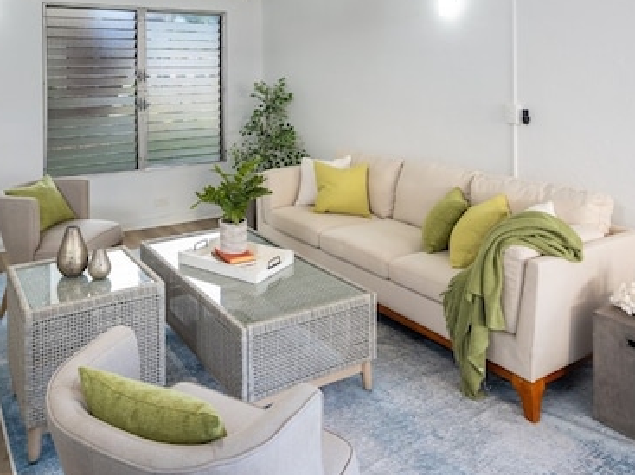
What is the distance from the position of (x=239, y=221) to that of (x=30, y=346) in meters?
1.19

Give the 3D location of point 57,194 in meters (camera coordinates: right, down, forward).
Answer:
(-1.69, -0.28, 3.68)

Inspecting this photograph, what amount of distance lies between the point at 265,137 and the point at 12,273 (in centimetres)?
347

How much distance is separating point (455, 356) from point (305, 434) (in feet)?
5.43

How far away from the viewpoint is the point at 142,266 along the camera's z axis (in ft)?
8.67

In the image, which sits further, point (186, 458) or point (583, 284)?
point (583, 284)

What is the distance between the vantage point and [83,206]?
3.91 meters

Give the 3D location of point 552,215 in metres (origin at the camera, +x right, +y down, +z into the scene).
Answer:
(1.06, -0.11, 2.83)

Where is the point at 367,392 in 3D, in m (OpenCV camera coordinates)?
(0.21, 0.69, 2.74)

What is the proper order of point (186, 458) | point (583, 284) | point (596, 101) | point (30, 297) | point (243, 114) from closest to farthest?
point (186, 458), point (30, 297), point (583, 284), point (596, 101), point (243, 114)

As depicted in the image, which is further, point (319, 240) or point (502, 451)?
point (319, 240)

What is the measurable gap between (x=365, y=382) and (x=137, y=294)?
1099mm

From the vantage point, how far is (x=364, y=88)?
4.65 metres

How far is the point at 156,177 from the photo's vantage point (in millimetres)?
5372

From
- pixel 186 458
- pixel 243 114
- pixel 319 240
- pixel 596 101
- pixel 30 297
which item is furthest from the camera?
pixel 243 114

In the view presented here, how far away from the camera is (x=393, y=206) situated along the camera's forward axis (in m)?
4.12

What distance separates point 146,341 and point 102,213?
10.1 ft

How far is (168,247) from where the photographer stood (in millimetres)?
3287

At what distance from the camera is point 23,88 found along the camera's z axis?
4463 mm

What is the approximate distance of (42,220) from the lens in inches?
138

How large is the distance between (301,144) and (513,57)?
2284mm

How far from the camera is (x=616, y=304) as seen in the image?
2.55 meters

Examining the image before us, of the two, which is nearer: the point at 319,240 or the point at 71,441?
the point at 71,441
